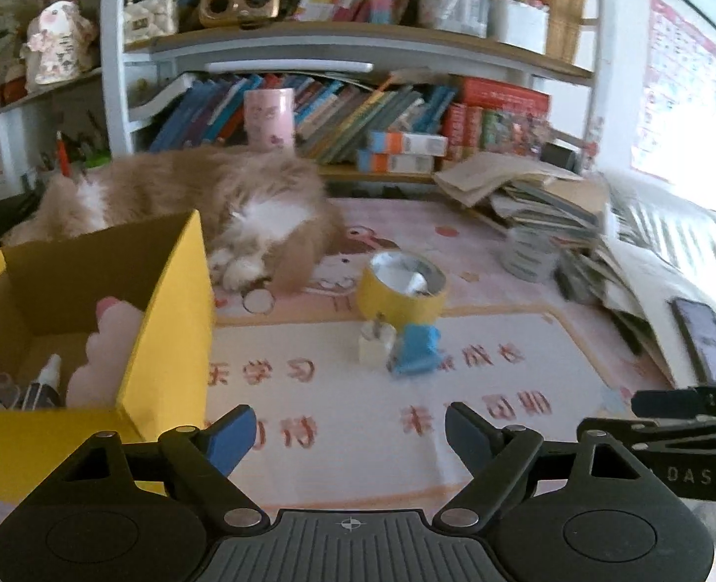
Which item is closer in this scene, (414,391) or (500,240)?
(414,391)

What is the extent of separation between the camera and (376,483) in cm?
21.7

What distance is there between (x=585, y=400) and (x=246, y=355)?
1.016 feet

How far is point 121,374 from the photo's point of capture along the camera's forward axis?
0.639ft

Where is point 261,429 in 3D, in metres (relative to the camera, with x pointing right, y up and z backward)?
(-0.070, -0.099, -0.247)

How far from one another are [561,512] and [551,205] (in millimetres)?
563

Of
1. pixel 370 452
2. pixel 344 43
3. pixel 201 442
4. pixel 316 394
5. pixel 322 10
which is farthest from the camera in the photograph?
pixel 344 43

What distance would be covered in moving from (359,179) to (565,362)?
488 millimetres

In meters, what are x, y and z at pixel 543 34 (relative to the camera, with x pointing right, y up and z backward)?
(0.348, 0.494, -0.509)

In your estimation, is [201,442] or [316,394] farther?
[316,394]

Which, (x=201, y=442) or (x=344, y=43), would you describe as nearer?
(x=201, y=442)

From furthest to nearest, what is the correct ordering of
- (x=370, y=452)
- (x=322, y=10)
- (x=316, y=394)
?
(x=322, y=10) > (x=316, y=394) > (x=370, y=452)

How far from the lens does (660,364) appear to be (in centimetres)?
30.6

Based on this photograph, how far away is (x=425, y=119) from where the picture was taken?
2.226 feet

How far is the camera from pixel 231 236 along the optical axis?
1.361ft

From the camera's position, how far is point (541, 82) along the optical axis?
2.523ft

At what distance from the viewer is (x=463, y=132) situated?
70.2cm

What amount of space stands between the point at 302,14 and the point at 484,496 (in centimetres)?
74.1

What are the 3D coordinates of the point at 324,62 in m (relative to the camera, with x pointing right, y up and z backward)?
(-0.060, 0.421, -0.583)

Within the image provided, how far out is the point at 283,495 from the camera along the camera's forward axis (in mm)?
205

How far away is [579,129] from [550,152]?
0.324 meters

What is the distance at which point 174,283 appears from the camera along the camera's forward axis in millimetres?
213

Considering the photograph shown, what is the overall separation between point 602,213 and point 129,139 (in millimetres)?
825
